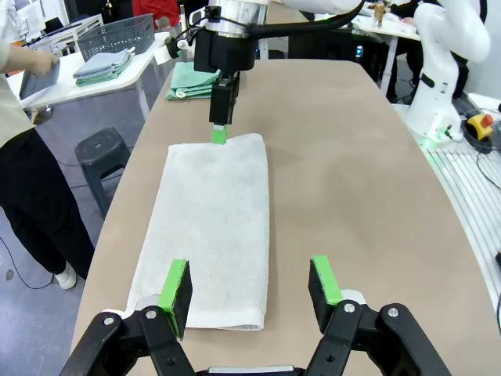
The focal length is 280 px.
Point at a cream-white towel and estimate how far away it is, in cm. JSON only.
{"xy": [210, 218], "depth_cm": 42.3}
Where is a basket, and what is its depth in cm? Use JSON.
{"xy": [119, 36], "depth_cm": 90.9}
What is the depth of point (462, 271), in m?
0.33
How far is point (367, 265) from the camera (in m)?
0.36
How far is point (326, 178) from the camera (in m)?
0.47
